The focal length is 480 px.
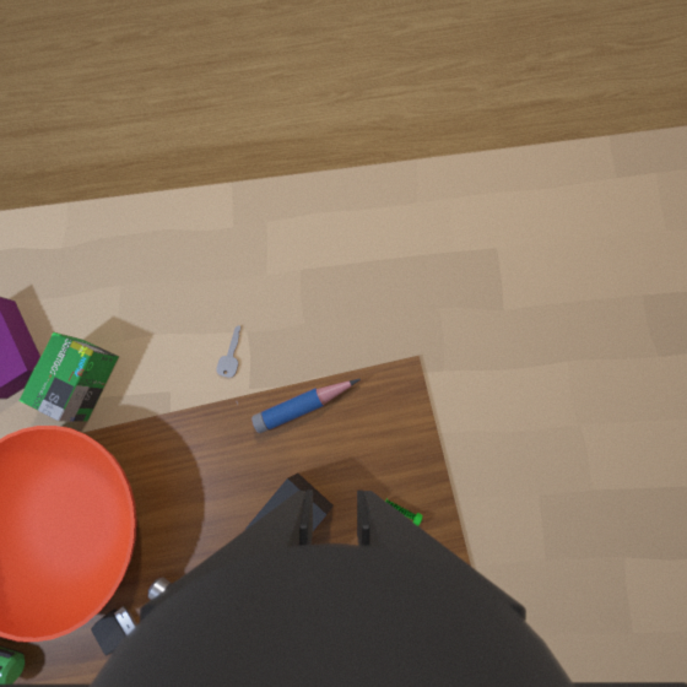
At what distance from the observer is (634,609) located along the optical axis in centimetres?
37.0

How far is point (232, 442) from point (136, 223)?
0.236m

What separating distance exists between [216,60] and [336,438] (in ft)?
4.764

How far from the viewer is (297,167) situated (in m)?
1.367

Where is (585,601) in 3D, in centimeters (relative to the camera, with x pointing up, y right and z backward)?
(-20.2, 18.9, -37.5)

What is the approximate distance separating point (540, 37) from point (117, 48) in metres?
1.273

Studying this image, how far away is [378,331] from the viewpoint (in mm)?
428

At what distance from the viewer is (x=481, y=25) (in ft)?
4.494

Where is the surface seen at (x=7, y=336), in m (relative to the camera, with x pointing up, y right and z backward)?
(0.006, -0.308, -0.440)

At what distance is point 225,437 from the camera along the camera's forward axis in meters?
0.427

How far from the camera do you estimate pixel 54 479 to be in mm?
435

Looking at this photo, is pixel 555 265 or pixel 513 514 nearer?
pixel 513 514

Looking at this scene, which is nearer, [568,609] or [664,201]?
[568,609]

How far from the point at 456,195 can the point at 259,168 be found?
106.8cm

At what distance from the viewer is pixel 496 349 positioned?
413 mm

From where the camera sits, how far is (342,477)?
1.342ft

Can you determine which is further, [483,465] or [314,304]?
[314,304]

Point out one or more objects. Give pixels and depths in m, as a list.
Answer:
- bolt (406, 512): 0.392 m
- plug (113, 628): 0.404 m
- bowl (60, 531): 0.426 m
- box (69, 378): 0.412 m
- marker (298, 406): 0.406 m
- key (230, 358): 0.437 m
